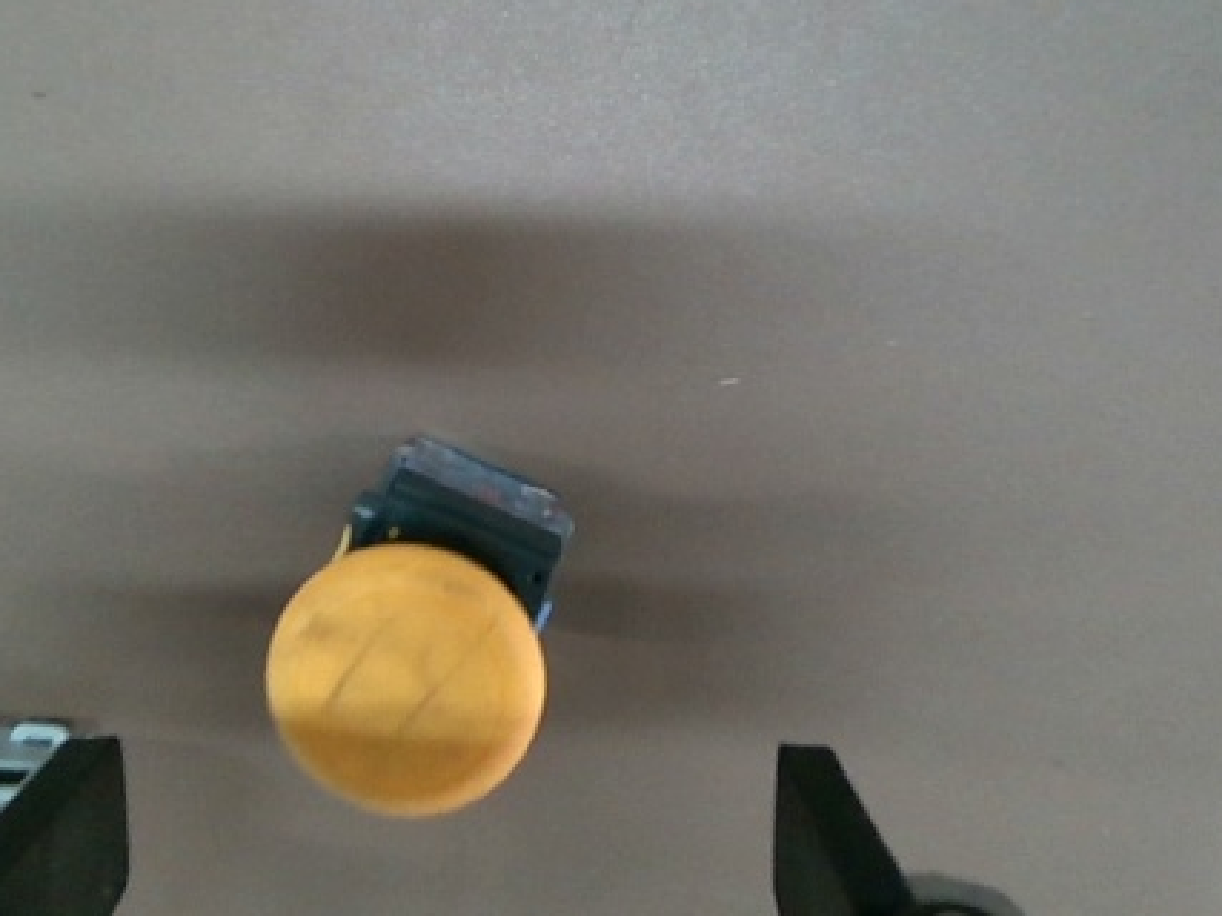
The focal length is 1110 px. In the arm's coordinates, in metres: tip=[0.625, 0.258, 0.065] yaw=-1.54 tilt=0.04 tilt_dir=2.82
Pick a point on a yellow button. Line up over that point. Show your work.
Yellow button: pixel (407, 676)
Where the gripper would land: (460, 774)
Gap right in the picture ≈ -0.006 m
Gap up in the picture ≈ 0.019 m
Picture right, in the arm's axes = (cos(yaw), sin(yaw)) = (cos(-1.54), sin(-1.54)) = (0.031, -1.000)
Picture up, in the arm's axes = (-sin(yaw), cos(yaw)) = (1.000, 0.031)
Move = gap right × picture right + gap up × picture up = -0.006 × (0.031, -1.000) + 0.019 × (1.000, 0.031) = (0.019, 0.007) m
Goal = tip + move = (0.625, 0.258) + (0.019, 0.007) = (0.644, 0.265) m
Distance to move = √(0.019² + 0.007²) = 0.02025 m
Lined up to begin with (within 0.02 m)? 0.02025 ≥ 0.02, so no
